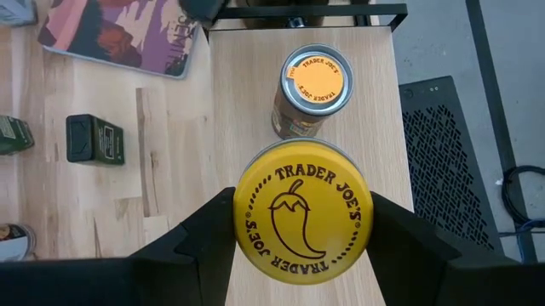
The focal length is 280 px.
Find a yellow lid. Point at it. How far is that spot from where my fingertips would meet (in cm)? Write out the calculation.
Where the fingertips would meet: at (301, 201), depth ≈ 10.9 cm
Yellow lid: at (317, 76), depth ≈ 17.9 cm
Ahead = object depth - fingertip depth = 17.9 - 10.9 = 7.0 cm
Right of the fingertips ≈ 1.7 cm
Down from the fingertips ≈ -7.0 cm
Straight-line distance = sqrt(ahead^2 + right^2 + down^2) = sqrt(7.0^2 + 1.7^2 + (-7.0)^2) = 10.0 cm
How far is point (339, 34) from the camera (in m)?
0.293
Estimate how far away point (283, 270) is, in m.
0.093
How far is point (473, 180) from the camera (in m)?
0.627
